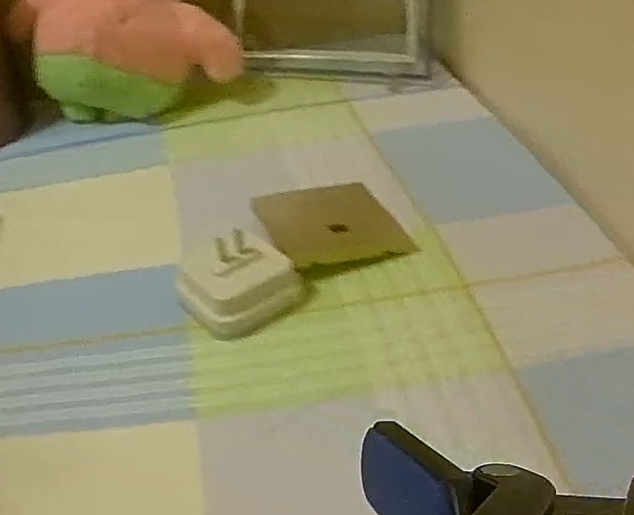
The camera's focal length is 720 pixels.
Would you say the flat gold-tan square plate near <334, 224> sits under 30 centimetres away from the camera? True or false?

false

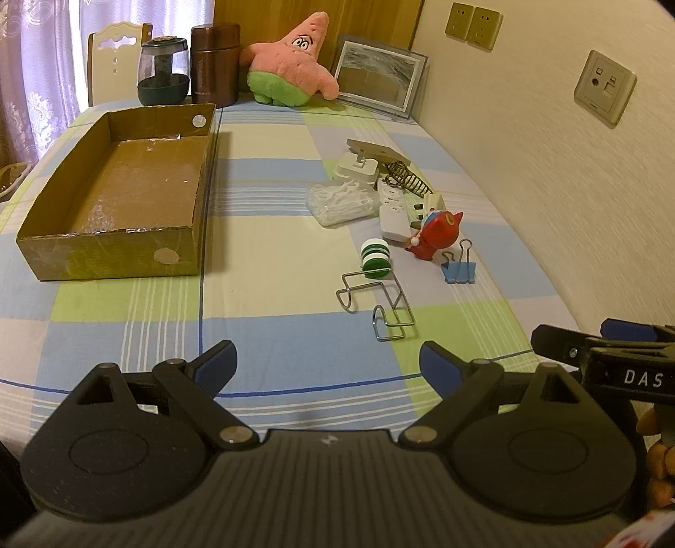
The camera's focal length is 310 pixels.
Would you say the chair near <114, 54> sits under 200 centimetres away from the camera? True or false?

true

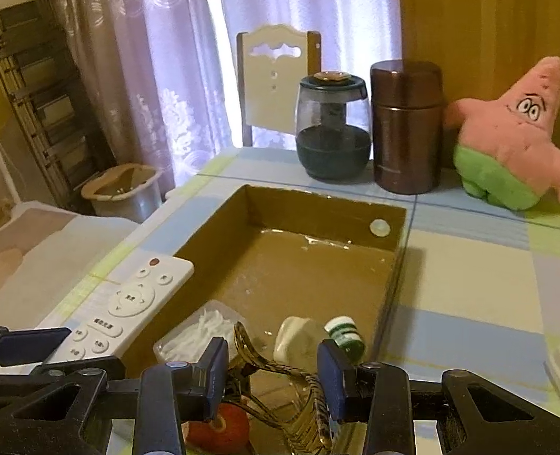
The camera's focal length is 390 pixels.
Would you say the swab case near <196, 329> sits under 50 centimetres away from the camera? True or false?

true

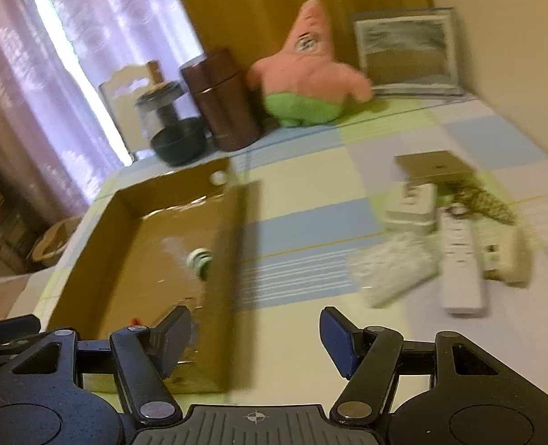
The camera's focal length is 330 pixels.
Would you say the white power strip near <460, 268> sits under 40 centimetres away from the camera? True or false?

true

